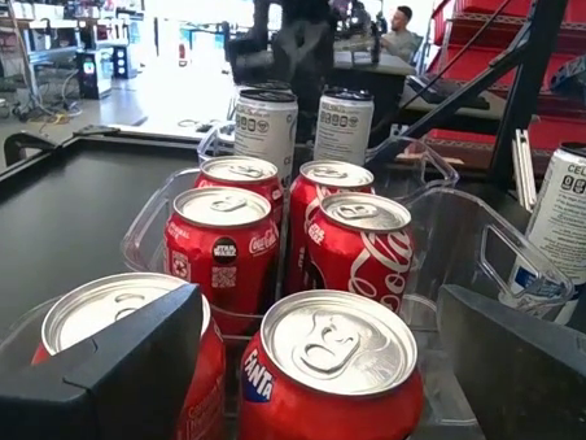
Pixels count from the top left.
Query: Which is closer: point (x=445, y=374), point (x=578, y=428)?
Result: point (x=578, y=428)
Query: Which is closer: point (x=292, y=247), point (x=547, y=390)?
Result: point (x=547, y=390)
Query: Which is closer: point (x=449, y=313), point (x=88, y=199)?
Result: point (x=449, y=313)
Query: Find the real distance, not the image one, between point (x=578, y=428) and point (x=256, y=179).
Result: around 9.4 in
